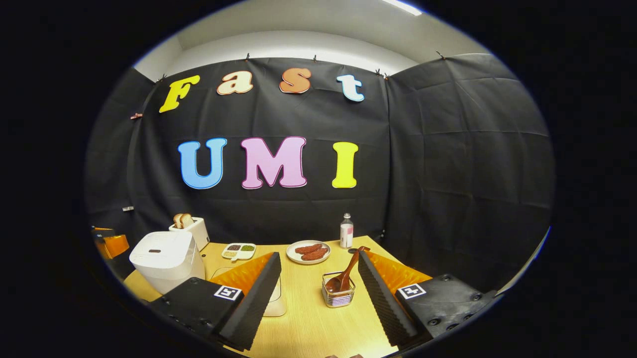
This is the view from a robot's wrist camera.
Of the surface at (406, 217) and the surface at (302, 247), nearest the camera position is the surface at (302, 247).
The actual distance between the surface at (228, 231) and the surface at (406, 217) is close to 1086 millimetres.
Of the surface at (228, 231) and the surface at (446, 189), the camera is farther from the surface at (228, 231).
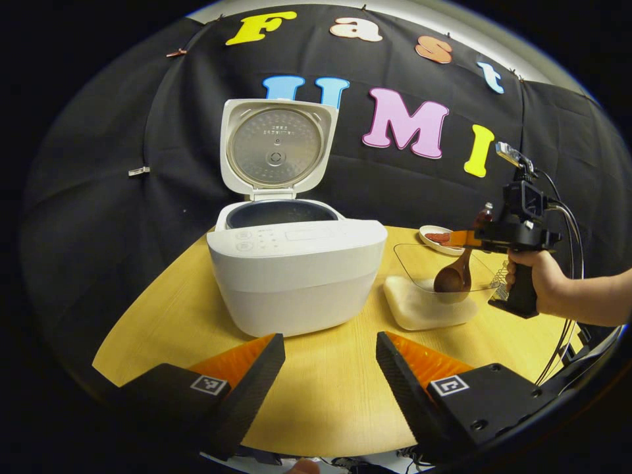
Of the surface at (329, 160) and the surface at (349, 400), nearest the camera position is the surface at (349, 400).
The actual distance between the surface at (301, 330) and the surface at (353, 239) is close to 171 millimetres.
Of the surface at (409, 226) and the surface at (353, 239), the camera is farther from the surface at (409, 226).
